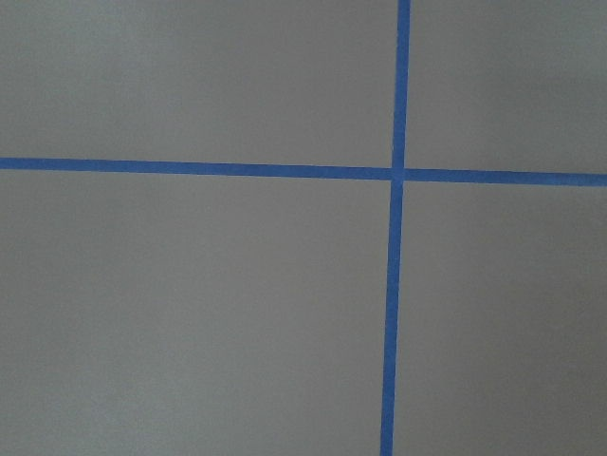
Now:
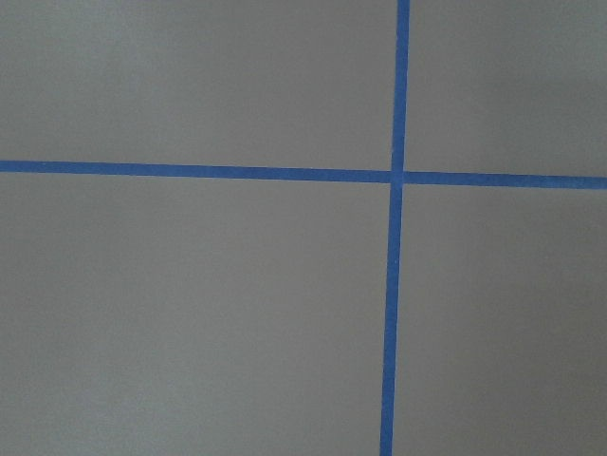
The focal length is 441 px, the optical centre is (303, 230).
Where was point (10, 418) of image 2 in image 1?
[10, 416]
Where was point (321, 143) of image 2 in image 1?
[321, 141]
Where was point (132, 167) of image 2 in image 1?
[132, 164]
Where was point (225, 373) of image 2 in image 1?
[225, 371]
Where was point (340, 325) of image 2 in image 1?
[341, 323]
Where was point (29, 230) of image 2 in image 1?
[29, 227]
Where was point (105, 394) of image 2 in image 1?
[105, 392]
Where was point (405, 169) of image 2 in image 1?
[406, 166]
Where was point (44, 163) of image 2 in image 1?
[43, 161]
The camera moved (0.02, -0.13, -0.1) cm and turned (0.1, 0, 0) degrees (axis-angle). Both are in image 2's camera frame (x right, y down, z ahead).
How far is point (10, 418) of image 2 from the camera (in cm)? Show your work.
In image 1: (10, 416)
Lens distortion: small
Corrected for the turn = (10, 416) rotated by (-0.1, 0, 0) degrees = (10, 417)
Shift in y = 417 - 418 = -1 px, too small to triangulate
Depth by eye ~ 38.3 cm
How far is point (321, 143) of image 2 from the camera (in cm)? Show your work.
In image 1: (321, 141)
Lens distortion: small
Corrected for the turn = (321, 141) rotated by (-0.1, 0, 0) degrees = (321, 142)
Shift in y = 142 - 143 = -1 px, too small to triangulate
Depth by eye ~ 35.9 cm
